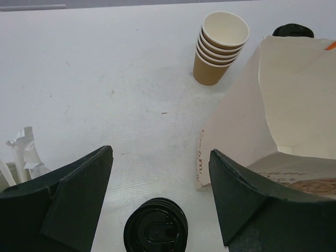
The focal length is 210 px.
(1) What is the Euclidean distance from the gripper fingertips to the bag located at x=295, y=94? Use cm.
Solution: Approximately 22.4 cm
